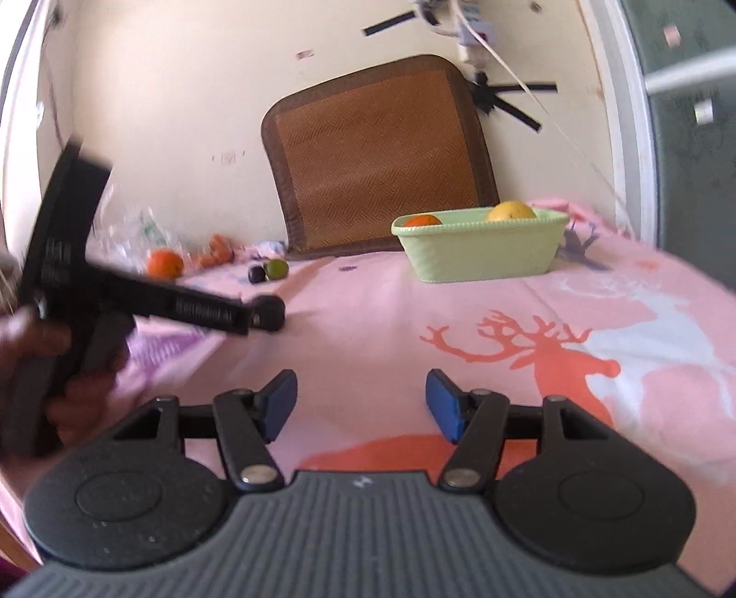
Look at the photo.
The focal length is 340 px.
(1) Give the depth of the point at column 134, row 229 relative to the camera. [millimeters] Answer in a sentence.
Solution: The point at column 134, row 229 is at a depth of 600 millimeters.
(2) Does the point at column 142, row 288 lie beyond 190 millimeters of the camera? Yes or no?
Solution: No.
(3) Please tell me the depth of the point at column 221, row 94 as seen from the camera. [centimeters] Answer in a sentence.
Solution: The camera is separated from the point at column 221, row 94 by 58.0 centimeters.
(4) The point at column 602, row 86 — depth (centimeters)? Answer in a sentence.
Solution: The point at column 602, row 86 appears at a camera distance of 42.2 centimeters.
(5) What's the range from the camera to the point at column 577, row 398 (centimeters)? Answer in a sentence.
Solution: From where the picture was taken, the point at column 577, row 398 is about 12.8 centimeters away.
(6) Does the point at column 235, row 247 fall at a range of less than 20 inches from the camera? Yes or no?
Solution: No.
